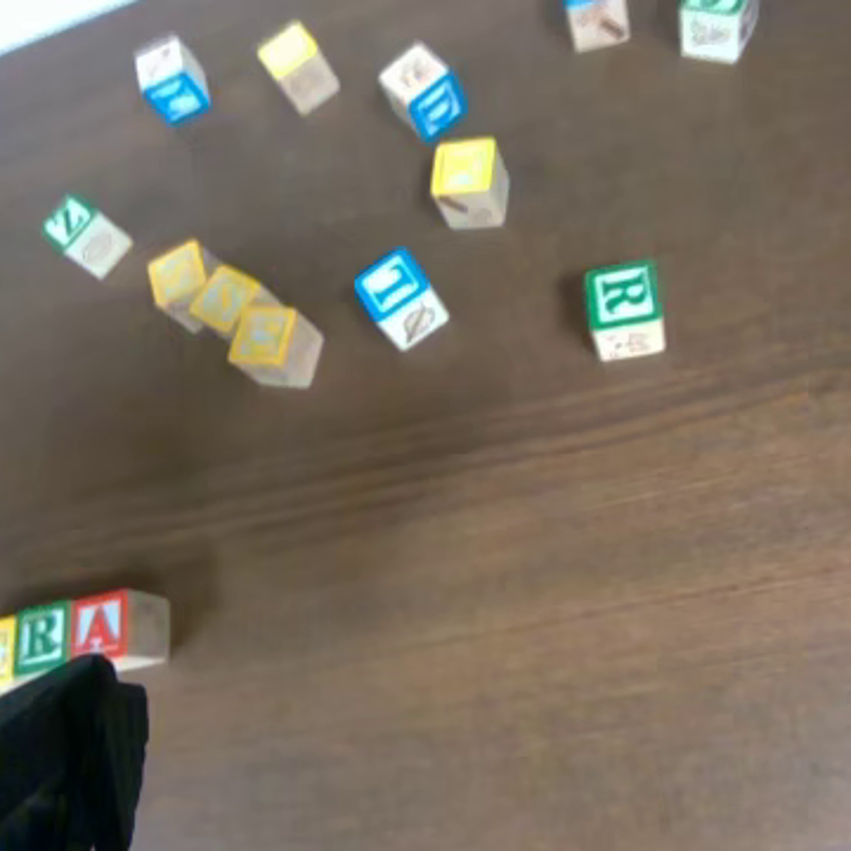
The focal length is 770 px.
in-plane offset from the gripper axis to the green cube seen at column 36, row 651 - 21.2 centimetres left, 16.7 centimetres down.
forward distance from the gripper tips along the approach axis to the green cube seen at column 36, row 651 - 19.8 centimetres.
